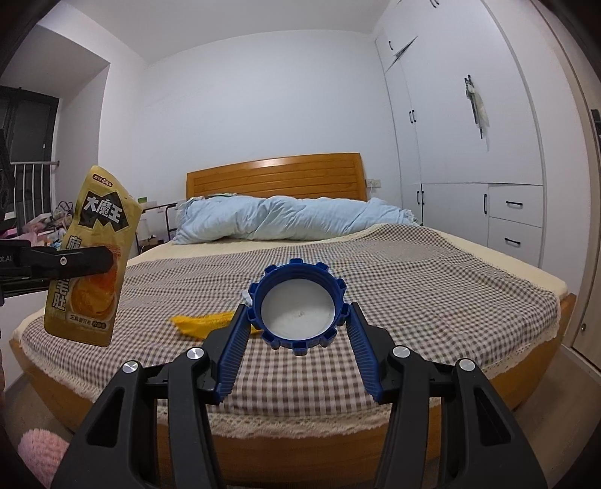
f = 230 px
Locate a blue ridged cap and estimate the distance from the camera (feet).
<299, 310>, 0.4 feet

